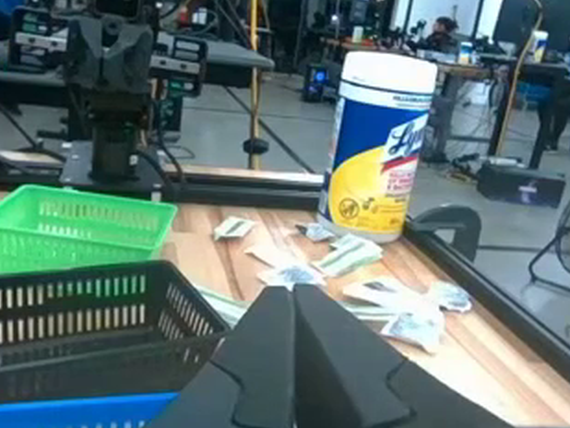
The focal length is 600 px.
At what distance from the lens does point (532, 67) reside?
4681 millimetres

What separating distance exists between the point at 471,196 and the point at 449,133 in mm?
765

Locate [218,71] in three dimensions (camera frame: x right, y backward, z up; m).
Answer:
(-0.143, -1.261, 0.304)

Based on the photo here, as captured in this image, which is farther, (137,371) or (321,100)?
(321,100)

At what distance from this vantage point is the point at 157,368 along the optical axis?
36.1 centimetres

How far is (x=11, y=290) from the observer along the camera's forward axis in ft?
1.300

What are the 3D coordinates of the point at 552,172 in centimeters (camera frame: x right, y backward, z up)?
(199.4, -463.5, 31.3)

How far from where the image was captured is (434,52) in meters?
4.828

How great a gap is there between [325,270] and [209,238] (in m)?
0.134

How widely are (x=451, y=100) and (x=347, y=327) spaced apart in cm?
507.4

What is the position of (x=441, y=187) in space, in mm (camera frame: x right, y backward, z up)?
(1141, -4499, 198)

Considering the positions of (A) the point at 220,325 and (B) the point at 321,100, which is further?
(B) the point at 321,100

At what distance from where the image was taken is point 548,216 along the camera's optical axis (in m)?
4.234

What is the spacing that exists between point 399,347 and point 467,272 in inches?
7.14

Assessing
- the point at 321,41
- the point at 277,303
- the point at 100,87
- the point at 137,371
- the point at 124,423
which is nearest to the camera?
the point at 277,303

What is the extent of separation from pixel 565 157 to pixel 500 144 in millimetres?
565

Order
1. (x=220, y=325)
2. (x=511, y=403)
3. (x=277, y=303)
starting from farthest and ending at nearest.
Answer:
(x=511, y=403) → (x=220, y=325) → (x=277, y=303)

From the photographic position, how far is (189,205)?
74.8cm

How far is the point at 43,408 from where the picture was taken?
27.7 cm

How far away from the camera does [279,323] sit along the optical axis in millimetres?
86

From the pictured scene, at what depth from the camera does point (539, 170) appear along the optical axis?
4.601m

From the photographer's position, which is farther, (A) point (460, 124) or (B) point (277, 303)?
(A) point (460, 124)

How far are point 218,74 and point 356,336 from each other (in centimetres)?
123.5
